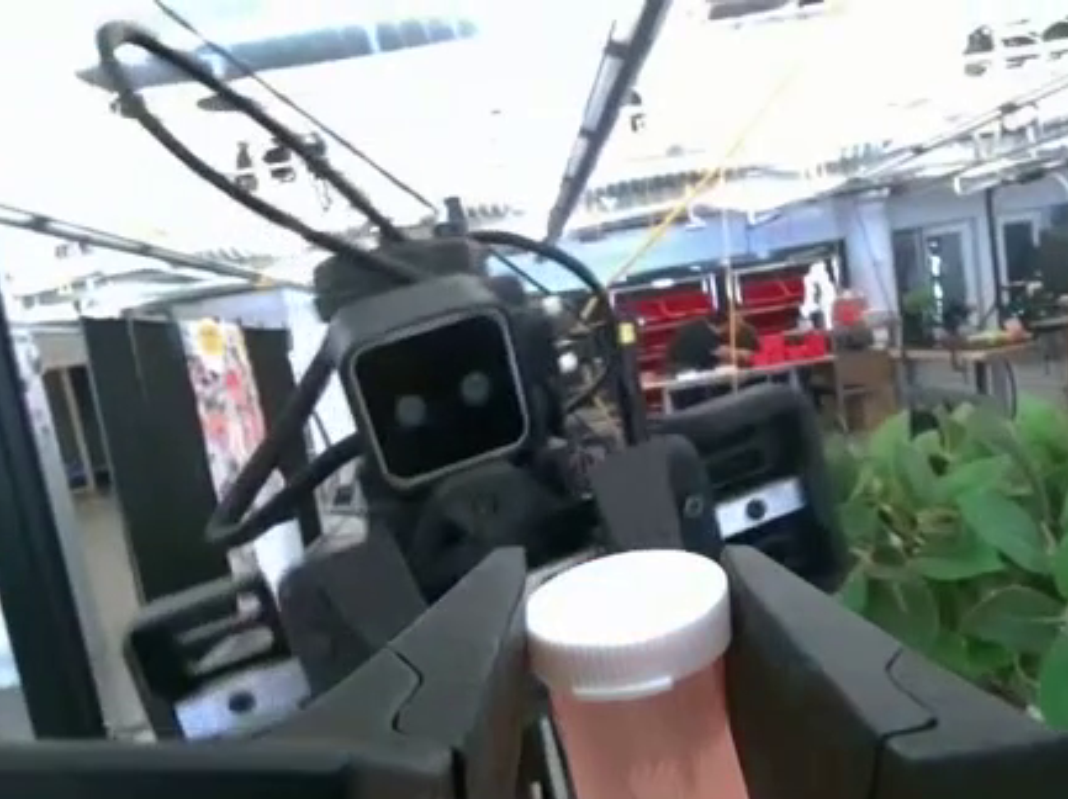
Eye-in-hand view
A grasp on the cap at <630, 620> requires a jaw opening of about 23 mm.
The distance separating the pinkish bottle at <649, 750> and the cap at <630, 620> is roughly 15 mm.
